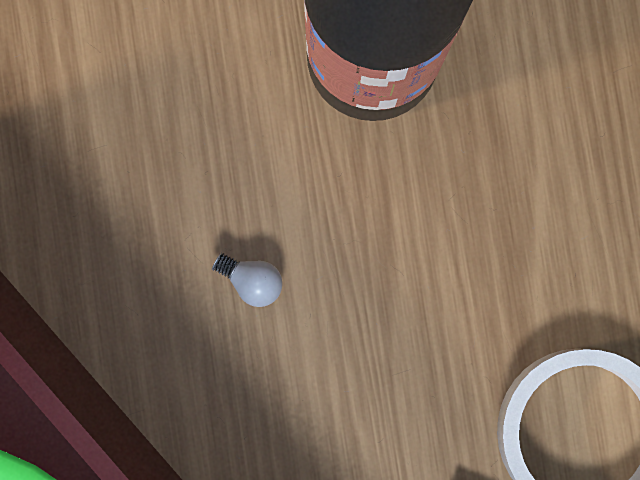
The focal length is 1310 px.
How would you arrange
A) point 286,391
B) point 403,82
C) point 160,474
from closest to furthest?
point 403,82 → point 160,474 → point 286,391

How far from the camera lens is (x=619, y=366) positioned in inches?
28.13

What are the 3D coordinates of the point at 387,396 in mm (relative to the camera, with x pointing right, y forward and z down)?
(38, 737, 88)

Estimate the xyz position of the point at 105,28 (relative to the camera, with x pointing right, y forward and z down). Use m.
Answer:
(-0.123, 0.750, -0.121)

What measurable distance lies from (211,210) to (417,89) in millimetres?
144

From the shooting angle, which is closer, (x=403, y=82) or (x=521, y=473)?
(x=403, y=82)

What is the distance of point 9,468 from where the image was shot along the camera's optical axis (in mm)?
632

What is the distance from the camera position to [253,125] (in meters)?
0.75

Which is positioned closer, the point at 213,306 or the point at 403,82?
the point at 403,82

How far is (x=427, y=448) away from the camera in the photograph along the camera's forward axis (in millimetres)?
736

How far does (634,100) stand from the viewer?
2.453 feet

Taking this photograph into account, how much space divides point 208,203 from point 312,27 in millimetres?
172

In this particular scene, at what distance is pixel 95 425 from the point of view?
644 millimetres

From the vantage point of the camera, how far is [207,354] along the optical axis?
73.9cm

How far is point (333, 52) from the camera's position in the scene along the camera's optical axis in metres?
0.60

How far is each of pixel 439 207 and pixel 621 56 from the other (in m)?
0.14

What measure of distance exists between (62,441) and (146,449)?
5.4 centimetres
